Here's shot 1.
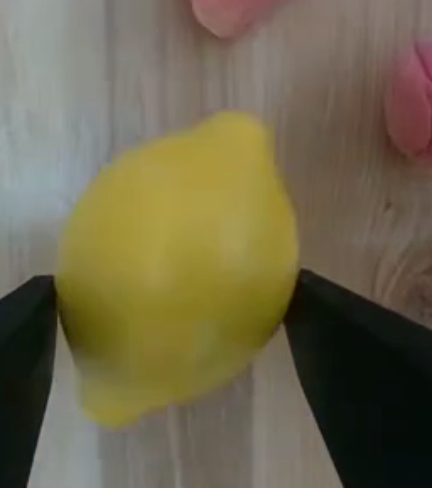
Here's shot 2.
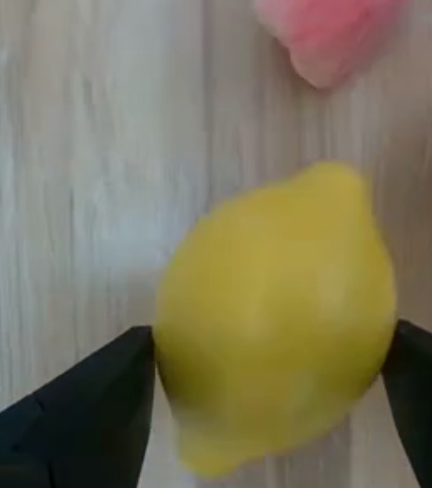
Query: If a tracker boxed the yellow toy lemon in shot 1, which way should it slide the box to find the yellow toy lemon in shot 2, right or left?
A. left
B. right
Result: B
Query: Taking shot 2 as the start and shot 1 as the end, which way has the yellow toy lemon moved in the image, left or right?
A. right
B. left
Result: B
